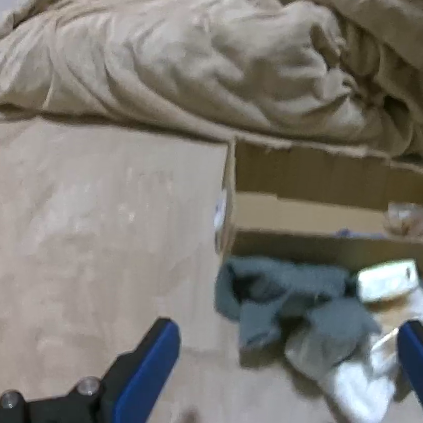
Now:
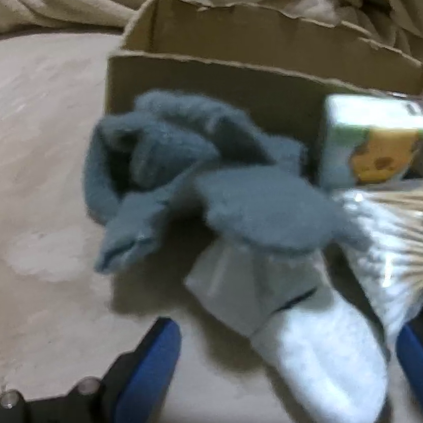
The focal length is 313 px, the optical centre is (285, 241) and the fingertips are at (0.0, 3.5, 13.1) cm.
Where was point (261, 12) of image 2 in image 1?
[310, 152]
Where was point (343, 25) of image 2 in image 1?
[370, 155]
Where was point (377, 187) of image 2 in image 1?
[383, 312]
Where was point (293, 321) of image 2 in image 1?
[341, 371]
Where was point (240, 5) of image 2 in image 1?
[296, 146]
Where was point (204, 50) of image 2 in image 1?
[270, 180]
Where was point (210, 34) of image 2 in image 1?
[274, 169]
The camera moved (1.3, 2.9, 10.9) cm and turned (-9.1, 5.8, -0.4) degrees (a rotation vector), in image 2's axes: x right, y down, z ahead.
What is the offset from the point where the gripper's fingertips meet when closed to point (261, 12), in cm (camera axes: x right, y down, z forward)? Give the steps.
Match in image 1: (310, 152)
Lens distortion: too large to triangulate
Depth ≈ 18.6 cm
Right of the camera ≈ -1.8 cm
Down from the camera ≈ -17.0 cm
Offset = (right, down, depth) − fingertips = (-1.8, -17.0, 18.6) − (0.0, 3.5, 13.1) = (-1.8, -20.5, 5.5) cm
Between the fingers? no
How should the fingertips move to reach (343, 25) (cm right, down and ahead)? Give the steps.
Match in image 1: (370, 155)
Lens distortion: too large to triangulate
Depth ≈ 20.5 cm
Right of the camera ≈ 4.6 cm
Down from the camera ≈ -17.4 cm
Offset = (right, down, depth) − fingertips = (4.6, -17.4, 20.5) − (0.0, 3.5, 13.1) = (4.6, -20.9, 7.4) cm
Between the fingers? no
